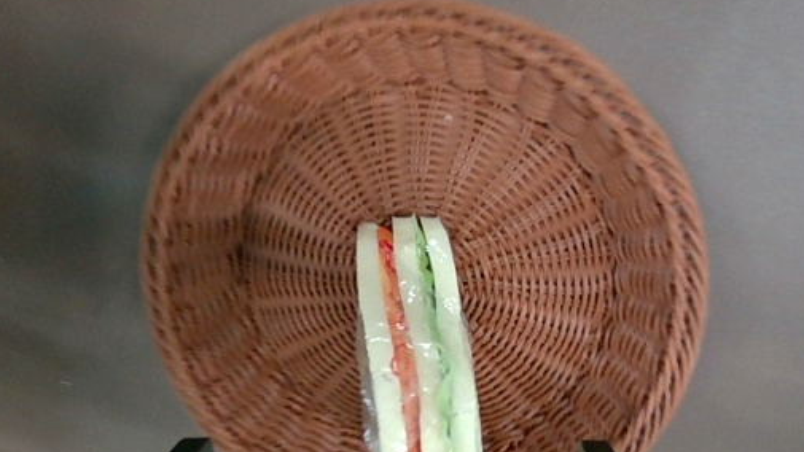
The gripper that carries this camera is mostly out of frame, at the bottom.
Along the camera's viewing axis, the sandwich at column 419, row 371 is 29 cm out.
